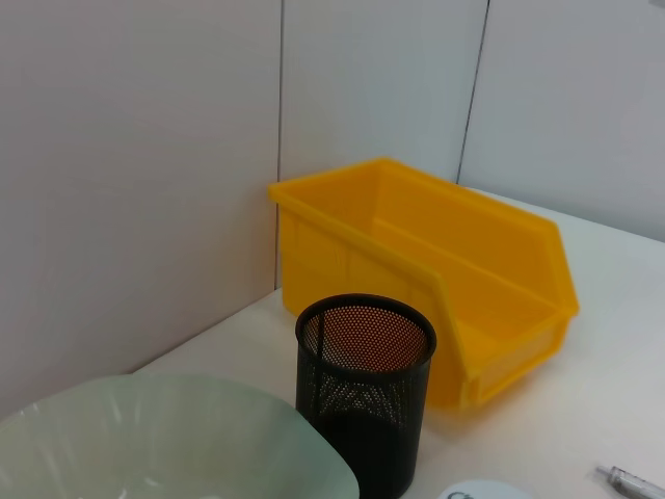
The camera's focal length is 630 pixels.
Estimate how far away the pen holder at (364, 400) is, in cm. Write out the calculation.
Physical size ≈ 7.6 cm
Edge pixels: (296, 396), (425, 396)
Apparent size = 425 - 296 = 129 px
Depth = focal length × physical size / apparent size = 630 × 7.6 / 129 = 37.1 cm
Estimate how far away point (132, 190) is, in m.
0.429
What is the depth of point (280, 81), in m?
0.518
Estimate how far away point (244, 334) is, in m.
0.538
